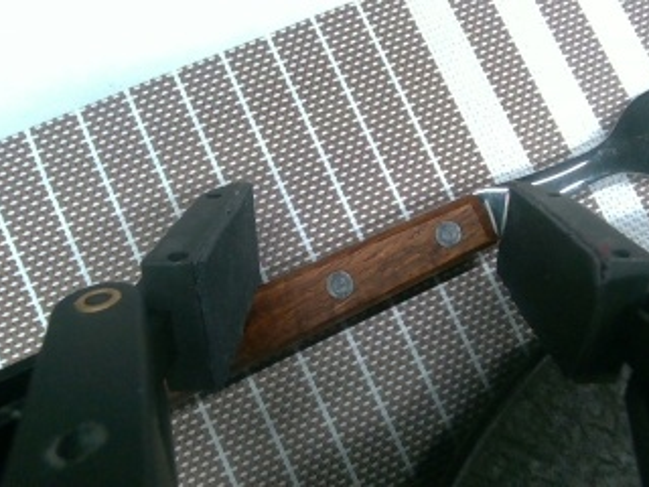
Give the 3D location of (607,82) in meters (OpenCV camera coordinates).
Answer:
(0.097, -0.056, 0.144)

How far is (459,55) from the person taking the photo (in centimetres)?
14.7

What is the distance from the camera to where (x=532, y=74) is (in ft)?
0.475

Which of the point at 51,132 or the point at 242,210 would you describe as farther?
the point at 51,132

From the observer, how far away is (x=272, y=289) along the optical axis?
0.119 meters

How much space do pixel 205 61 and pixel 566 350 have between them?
0.135m

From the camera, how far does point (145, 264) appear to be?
7.6 centimetres

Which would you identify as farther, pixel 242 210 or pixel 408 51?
pixel 408 51

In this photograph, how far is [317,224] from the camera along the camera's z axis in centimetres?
14.2

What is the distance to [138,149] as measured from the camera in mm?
146

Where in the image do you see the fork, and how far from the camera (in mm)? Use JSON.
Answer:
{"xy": [495, 207], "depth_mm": 129}

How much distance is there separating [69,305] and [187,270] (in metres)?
0.019

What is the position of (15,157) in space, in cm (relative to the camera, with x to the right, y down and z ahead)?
(-9.8, -2.7, 14.7)

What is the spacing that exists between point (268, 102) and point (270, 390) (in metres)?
0.092

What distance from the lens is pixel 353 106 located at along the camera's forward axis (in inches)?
5.73

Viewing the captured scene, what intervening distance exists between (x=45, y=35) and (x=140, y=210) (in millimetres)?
70

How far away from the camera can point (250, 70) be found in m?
0.148
